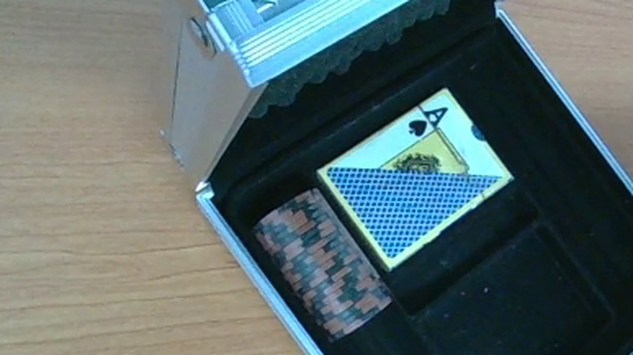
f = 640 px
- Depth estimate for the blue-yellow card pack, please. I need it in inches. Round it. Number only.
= 14
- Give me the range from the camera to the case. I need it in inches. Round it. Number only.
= 5
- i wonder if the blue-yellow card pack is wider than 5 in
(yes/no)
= No.
